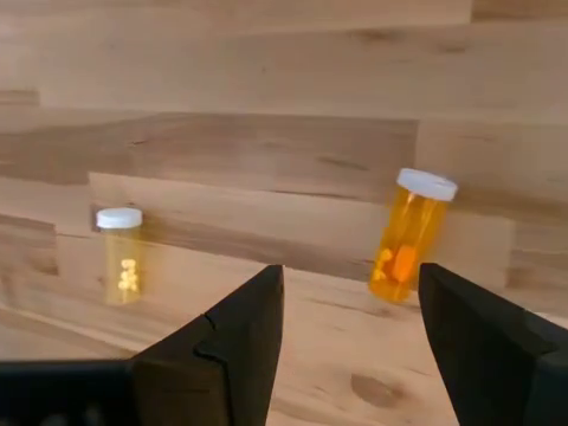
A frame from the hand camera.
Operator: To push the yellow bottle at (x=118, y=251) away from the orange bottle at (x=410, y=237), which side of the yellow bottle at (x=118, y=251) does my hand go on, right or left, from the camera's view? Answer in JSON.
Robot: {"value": "right"}
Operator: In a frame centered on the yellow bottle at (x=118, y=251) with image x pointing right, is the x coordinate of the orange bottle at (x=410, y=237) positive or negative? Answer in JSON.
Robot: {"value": "positive"}
